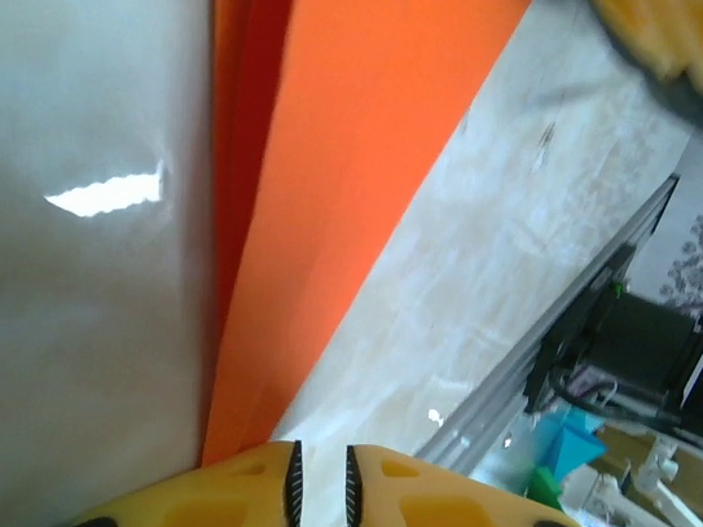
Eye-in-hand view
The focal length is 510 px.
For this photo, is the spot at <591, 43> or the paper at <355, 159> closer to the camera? the paper at <355, 159>
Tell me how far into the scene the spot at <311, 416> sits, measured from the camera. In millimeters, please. 103 mm
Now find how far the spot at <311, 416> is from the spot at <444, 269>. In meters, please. 0.051 m
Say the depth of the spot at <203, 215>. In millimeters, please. 59 mm
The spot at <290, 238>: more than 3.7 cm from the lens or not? yes
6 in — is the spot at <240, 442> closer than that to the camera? yes
